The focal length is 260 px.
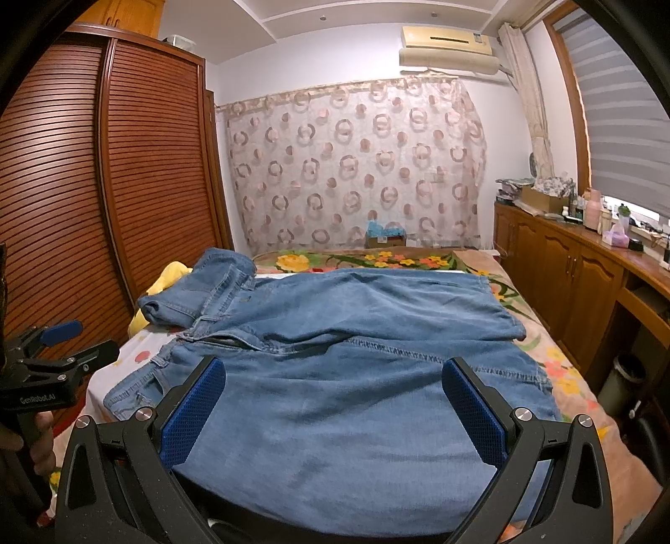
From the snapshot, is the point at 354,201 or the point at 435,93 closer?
the point at 435,93

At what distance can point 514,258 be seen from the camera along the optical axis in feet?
5.547

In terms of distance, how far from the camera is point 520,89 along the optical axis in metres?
1.354

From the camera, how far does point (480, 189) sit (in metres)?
2.030

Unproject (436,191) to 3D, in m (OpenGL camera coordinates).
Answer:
(0.954, 0.797, -2.169)

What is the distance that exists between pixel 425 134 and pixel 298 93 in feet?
3.923

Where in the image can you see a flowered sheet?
[556, 368]

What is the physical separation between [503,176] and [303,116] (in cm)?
189.0

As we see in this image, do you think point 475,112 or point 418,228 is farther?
point 418,228

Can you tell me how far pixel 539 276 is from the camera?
1.290 meters

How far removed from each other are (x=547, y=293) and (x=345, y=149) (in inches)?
77.97

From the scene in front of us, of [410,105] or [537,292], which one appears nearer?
[537,292]

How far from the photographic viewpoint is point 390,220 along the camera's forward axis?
2.443 m

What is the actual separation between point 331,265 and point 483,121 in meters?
1.809

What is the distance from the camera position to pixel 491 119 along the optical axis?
167.6 cm

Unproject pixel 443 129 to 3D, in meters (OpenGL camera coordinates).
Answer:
(0.965, 1.287, -1.876)

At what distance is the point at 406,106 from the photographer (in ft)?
6.129

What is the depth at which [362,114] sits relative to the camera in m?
2.010
